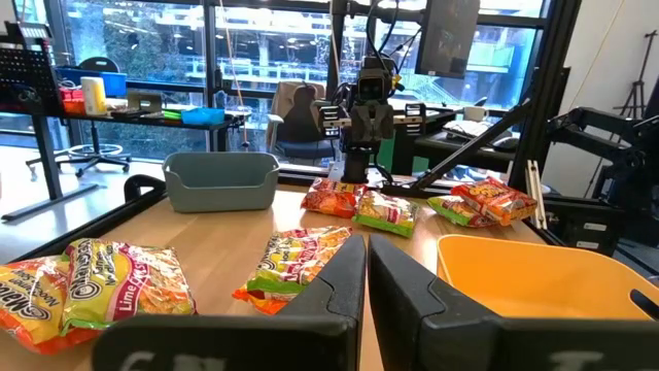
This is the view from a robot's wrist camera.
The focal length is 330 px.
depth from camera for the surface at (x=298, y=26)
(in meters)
3.11

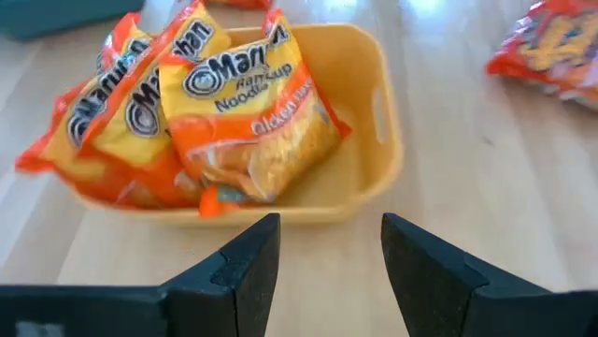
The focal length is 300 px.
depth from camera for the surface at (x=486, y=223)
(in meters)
0.23

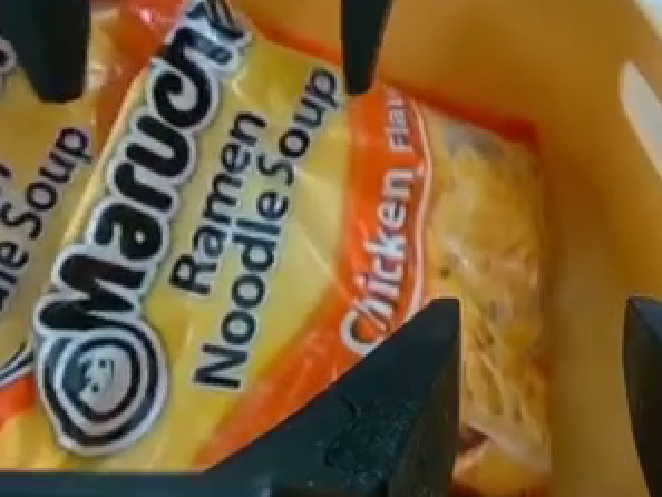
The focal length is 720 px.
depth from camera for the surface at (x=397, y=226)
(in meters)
0.16

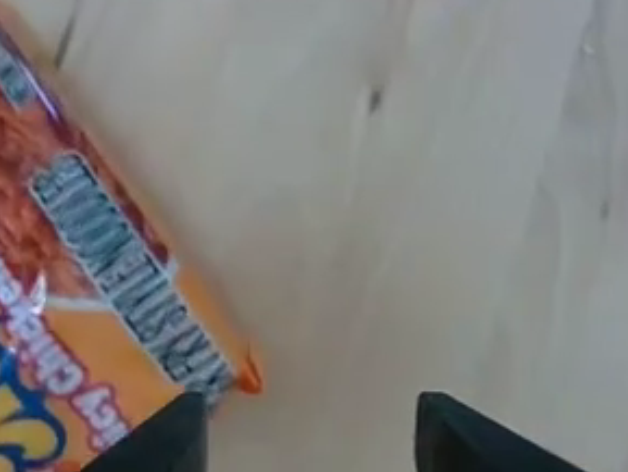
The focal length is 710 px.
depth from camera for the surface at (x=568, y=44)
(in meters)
0.20

